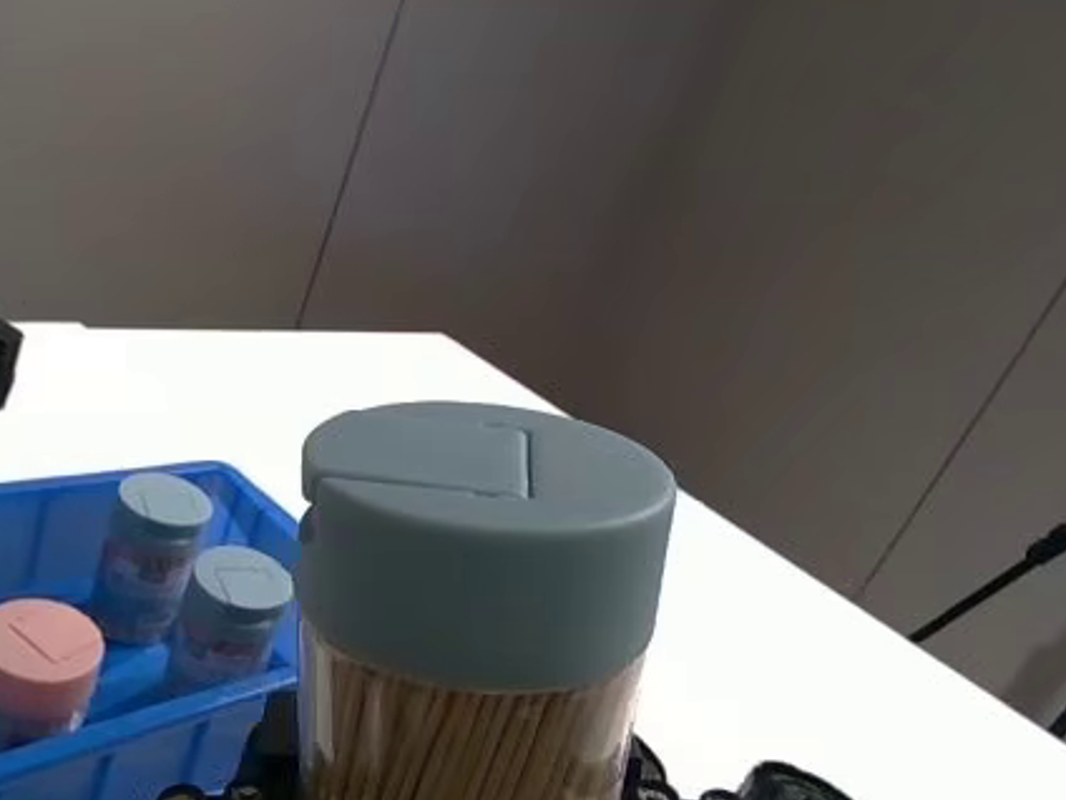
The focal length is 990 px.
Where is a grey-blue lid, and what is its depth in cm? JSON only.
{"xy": [486, 542], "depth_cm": 12.3}
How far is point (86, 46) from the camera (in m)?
1.415
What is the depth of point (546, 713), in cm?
13.3
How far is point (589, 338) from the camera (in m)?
2.703
